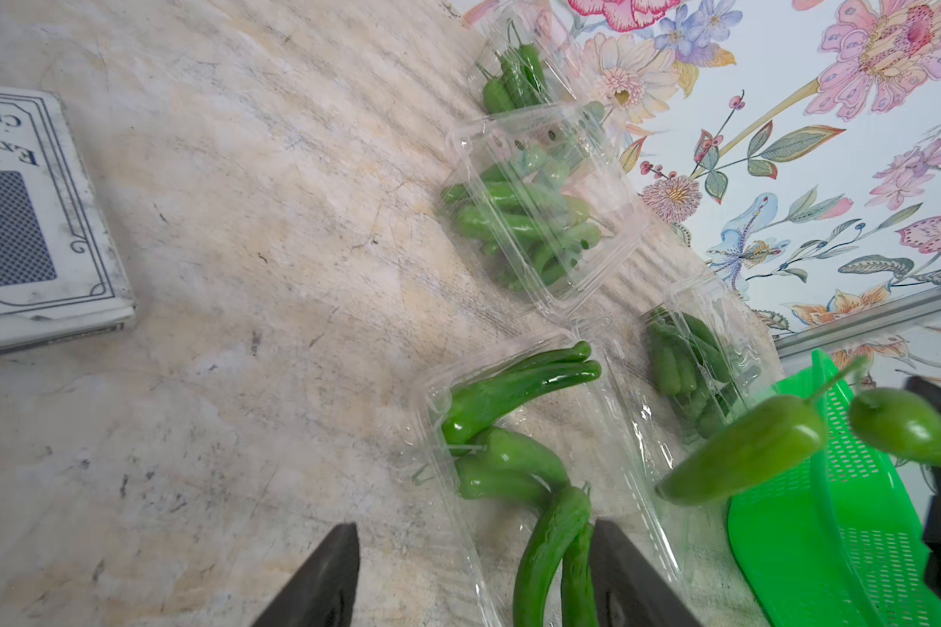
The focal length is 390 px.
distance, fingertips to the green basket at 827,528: 35.8 cm
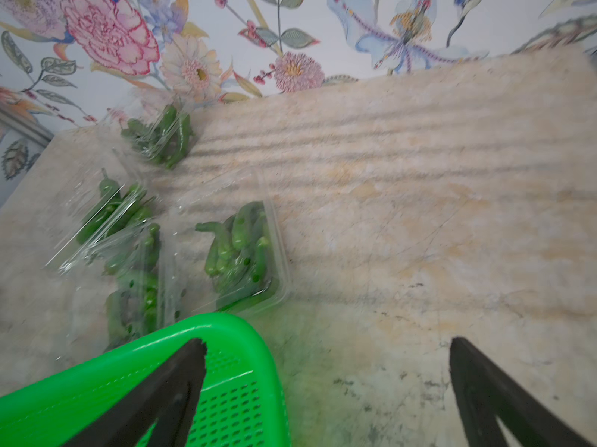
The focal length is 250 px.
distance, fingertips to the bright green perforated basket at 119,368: 22.8 cm
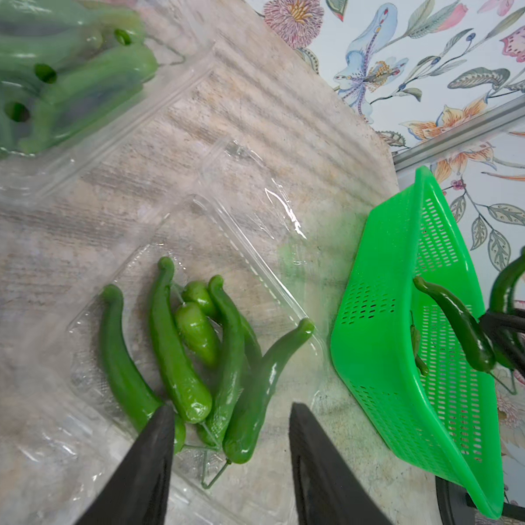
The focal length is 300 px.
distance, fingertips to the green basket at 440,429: 24.3 cm
